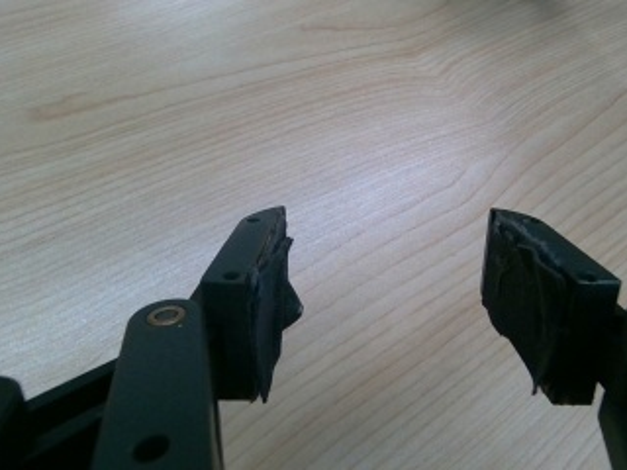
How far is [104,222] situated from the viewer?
0.16m

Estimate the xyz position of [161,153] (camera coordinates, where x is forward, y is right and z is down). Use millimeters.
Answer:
(167, -58, -31)

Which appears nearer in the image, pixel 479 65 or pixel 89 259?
pixel 89 259

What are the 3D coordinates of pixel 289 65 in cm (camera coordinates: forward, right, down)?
(19.1, -1.0, -7.5)

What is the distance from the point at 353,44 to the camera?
0.20 m

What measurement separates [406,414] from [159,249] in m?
0.11

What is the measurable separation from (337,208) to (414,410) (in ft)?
0.27

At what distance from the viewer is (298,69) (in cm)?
19.1

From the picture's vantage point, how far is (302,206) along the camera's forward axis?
6.70 inches

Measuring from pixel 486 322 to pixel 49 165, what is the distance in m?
0.17

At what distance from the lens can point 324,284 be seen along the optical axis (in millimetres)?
161

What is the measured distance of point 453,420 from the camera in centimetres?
15.3

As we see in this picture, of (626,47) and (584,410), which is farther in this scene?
(626,47)

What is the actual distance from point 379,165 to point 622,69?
0.17 metres

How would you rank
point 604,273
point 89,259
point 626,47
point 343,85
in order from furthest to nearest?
point 626,47, point 343,85, point 89,259, point 604,273

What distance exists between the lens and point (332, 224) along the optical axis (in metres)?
0.17

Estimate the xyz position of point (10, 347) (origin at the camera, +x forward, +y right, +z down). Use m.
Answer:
(0.139, -0.094, 0.035)

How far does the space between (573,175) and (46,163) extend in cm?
22.6

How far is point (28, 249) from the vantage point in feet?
0.49

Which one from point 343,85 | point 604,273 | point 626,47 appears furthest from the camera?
point 626,47

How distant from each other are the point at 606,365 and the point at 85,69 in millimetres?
195

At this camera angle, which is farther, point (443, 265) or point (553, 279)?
point (443, 265)

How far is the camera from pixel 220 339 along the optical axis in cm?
7.8
